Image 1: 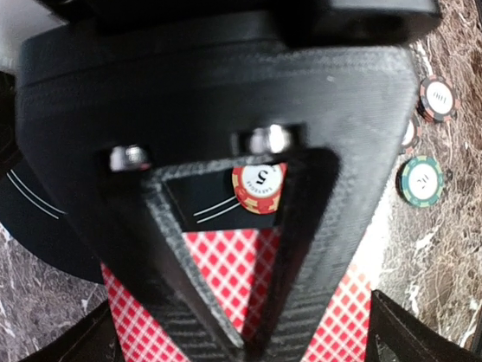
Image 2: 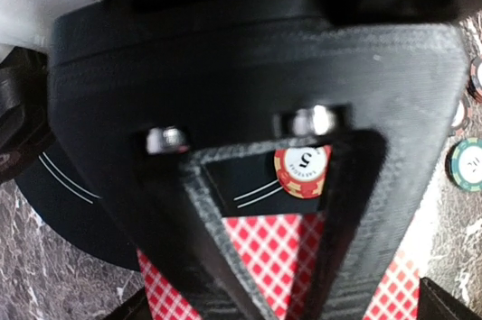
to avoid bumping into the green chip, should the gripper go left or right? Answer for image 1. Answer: left
